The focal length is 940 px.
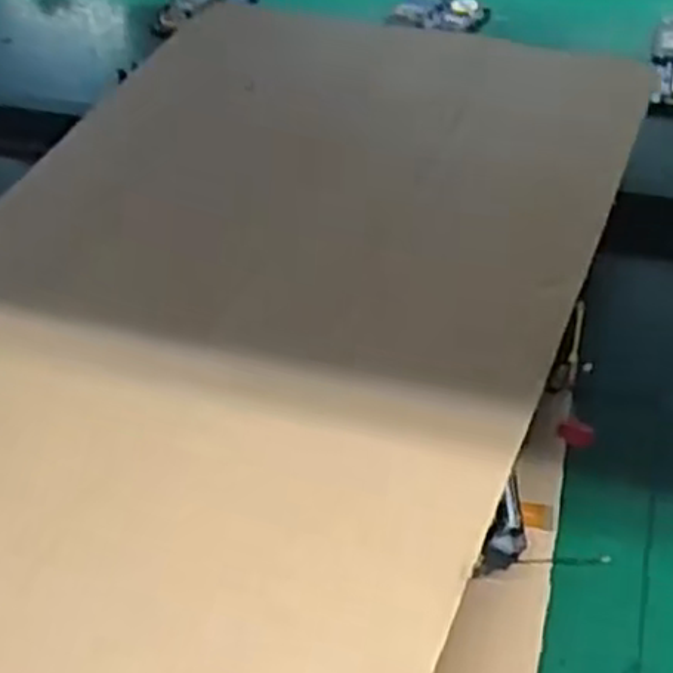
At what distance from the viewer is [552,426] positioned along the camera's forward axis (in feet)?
1.42

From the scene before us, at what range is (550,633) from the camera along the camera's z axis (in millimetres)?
364

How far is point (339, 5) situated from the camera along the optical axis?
709 millimetres

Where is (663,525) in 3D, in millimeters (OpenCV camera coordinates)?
(137, 79, 402)

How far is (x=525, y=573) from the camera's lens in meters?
0.38

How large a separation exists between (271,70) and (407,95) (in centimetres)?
8.8

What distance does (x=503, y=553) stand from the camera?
359mm

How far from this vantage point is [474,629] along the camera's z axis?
35.7 centimetres

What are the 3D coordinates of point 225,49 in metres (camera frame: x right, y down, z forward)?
(-0.068, -0.175, 0.568)

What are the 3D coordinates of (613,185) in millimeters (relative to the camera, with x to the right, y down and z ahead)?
(132, -72, 451)

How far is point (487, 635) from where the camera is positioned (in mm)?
356

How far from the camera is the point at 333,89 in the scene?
526mm

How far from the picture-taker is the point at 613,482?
1.365 ft
